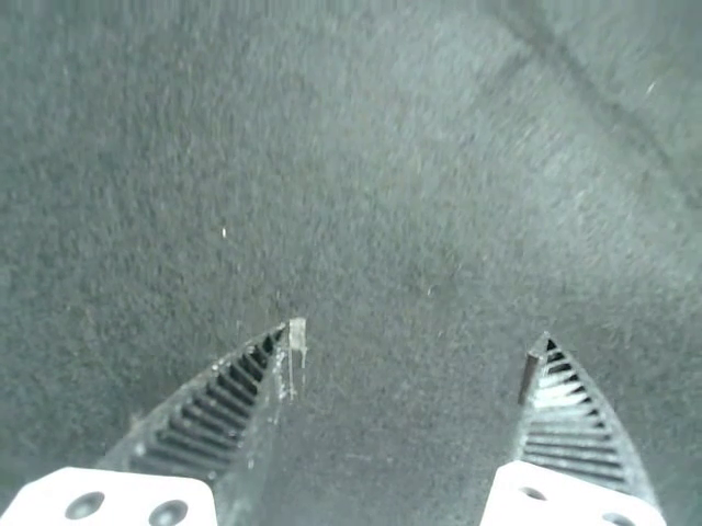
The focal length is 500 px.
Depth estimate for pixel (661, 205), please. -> 163 millimeters
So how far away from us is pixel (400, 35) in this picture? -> 159 millimeters
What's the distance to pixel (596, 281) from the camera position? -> 156 millimeters
